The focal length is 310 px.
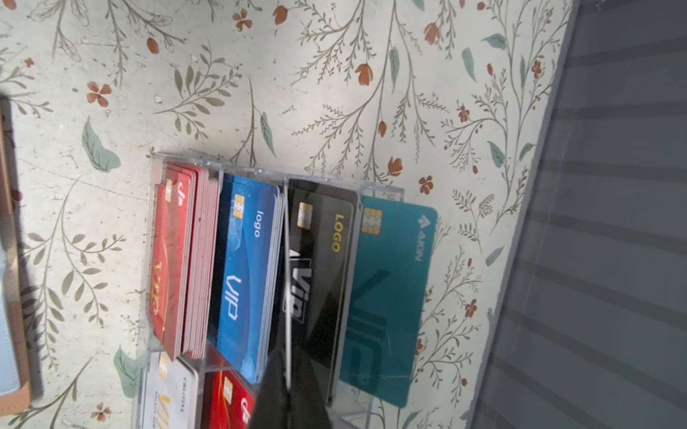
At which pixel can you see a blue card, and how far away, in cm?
(247, 257), 14.8 cm

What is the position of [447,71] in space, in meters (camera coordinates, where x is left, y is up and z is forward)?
(-0.087, 0.116, 0.282)

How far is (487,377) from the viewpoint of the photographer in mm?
436

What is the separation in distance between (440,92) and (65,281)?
300 millimetres

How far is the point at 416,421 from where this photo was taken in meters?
0.349

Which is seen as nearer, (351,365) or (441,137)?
(351,365)

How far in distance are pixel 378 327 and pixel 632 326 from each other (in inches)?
12.23

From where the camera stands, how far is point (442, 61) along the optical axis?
0.277 metres

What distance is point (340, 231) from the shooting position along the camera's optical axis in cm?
13.6

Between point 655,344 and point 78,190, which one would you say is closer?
point 78,190

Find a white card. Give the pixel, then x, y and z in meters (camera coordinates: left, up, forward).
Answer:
[165, 412], at (0.099, -0.103, 0.167)

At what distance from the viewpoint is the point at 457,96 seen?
0.294 metres

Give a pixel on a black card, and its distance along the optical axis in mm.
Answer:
[324,247], 141 mm

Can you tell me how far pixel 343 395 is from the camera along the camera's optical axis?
159mm

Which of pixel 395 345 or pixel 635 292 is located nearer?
pixel 395 345

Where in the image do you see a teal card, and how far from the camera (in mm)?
(387, 296), 150 mm

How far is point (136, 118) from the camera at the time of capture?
15.8cm

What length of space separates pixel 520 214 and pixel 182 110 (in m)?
0.384

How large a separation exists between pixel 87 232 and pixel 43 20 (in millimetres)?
104

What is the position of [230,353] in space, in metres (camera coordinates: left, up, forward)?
(0.059, -0.067, 0.159)

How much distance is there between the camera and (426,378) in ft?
1.131
